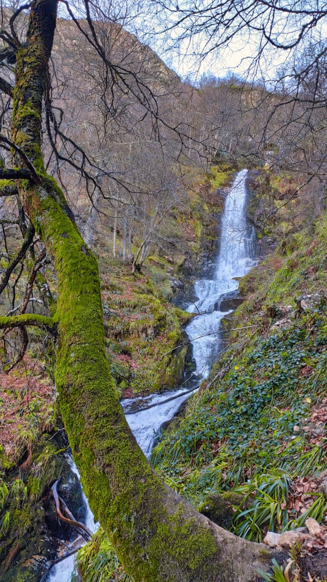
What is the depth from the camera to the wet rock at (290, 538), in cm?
114.4
